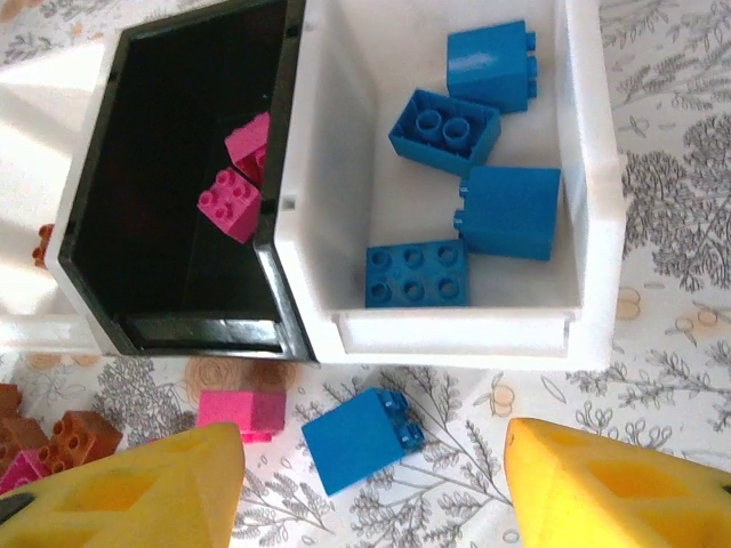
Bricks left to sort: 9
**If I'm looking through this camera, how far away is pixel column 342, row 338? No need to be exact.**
19 centimetres

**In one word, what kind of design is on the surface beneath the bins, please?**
Botanical

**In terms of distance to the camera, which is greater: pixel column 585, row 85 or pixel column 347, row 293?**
pixel column 347, row 293

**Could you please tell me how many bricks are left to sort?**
9 bricks

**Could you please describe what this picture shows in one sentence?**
A gripper with yellow fingers is held above a patterned surface with toy building bricks, some lying loose and others sorted by colour into white and black bins.

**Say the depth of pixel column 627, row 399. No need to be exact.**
19 centimetres

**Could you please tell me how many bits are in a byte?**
Eight bits

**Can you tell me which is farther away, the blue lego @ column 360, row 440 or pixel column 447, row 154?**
pixel column 447, row 154

